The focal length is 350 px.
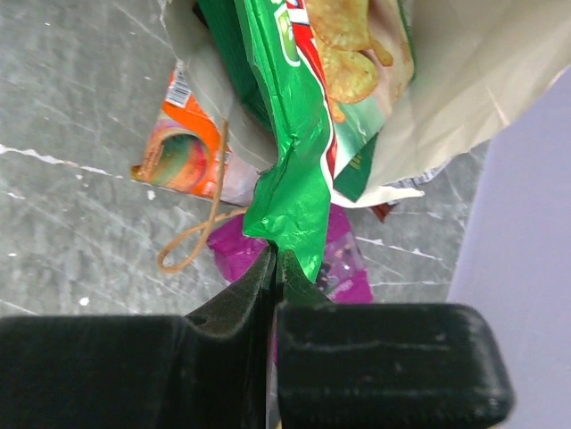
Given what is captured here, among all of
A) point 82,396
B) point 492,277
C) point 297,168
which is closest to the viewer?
point 82,396

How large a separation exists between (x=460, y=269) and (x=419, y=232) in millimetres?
109

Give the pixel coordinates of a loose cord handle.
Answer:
(201,232)

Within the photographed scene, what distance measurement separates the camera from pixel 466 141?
0.210 metres

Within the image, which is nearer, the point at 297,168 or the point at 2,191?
the point at 297,168

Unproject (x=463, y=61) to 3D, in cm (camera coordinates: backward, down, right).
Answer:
(-24.0, -10.4, 11.8)

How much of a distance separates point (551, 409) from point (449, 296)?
17.8cm

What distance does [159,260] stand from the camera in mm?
334

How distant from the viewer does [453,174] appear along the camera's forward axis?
1.670 ft

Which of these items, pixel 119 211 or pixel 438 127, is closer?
pixel 438 127

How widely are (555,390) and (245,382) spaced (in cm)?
49.8

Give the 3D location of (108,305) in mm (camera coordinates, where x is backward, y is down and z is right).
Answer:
(-324, 87, -171)

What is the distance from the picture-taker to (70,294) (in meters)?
0.309

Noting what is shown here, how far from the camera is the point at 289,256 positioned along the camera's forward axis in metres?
0.130

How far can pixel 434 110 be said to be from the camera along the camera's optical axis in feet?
0.796

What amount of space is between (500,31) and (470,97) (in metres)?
0.047

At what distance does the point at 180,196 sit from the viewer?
0.341m

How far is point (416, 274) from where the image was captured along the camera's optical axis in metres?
0.500
